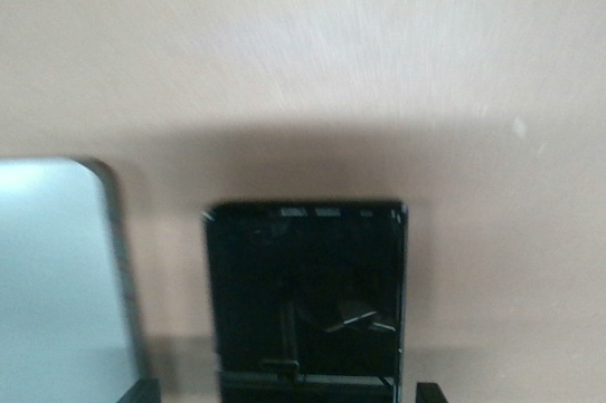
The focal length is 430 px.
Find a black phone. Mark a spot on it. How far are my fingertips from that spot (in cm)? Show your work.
Where the fingertips would meet: pixel (293, 392), depth ≈ 16.4 cm
Black phone: pixel (304, 334), depth ≈ 15.0 cm
Forward = object depth - fingertip depth = 15.0 - 16.4 = -1.4 cm
Right of the fingertips ≈ 0.5 cm
Down from the fingertips ≈ -2.5 cm
Distance = √(forward² + right² + down²) = √((-1.4)² + 0.5² + (-2.5)²) = 2.9 cm
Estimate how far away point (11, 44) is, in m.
0.145
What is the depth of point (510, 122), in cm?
14.3
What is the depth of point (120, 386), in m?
0.176
